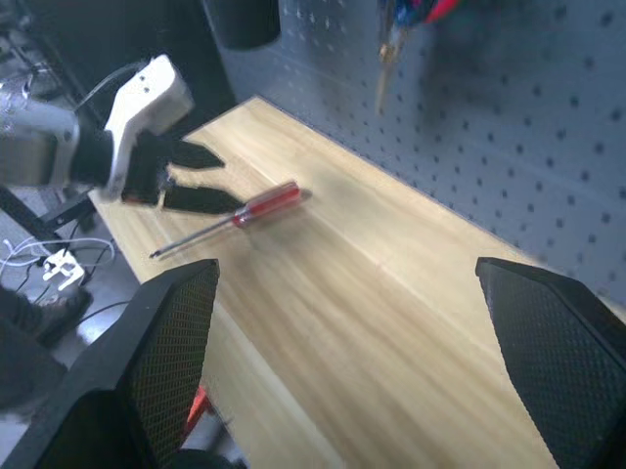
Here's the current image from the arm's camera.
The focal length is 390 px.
how much farther is the spot at column 515, row 110 compared to the spot at column 138, row 372
~8.3 inches.

Which has the lower depth value, the spot at column 349, row 367 or the spot at column 524, row 346?
The spot at column 524, row 346.

Report the depth value at the spot at column 371, row 402.
~11.7 inches.

Does the spot at column 193, row 389 lie beyond 2 inches of the camera? (yes/no)
Yes.

